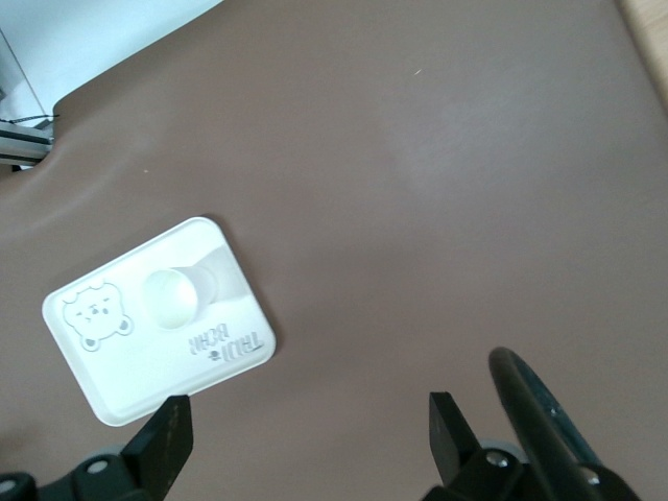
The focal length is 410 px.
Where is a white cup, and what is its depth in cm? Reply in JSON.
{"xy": [177, 294], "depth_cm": 57.0}
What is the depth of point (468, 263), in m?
0.512
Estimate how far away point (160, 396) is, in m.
0.592
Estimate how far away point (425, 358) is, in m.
0.533
